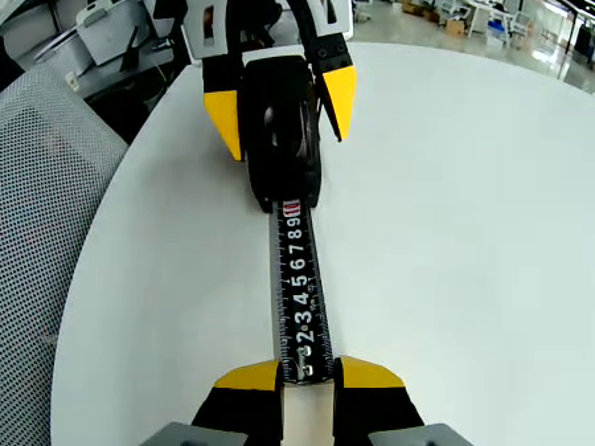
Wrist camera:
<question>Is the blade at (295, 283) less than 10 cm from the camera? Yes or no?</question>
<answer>No</answer>
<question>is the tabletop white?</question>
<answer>Yes, it's white.</answer>
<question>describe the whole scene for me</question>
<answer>Two grippers with yellow-and-black fingers face each other over a white table, with a tape measure stretched between them. A grey mesh chair is on the left, and a cluttered office or lab area shows in the background.</answer>
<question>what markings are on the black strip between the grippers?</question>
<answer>White numbers and ruler tick marks</answer>
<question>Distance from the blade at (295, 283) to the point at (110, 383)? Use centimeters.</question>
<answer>13.0 cm</answer>
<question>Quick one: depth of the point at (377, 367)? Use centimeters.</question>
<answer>8.6 cm</answer>
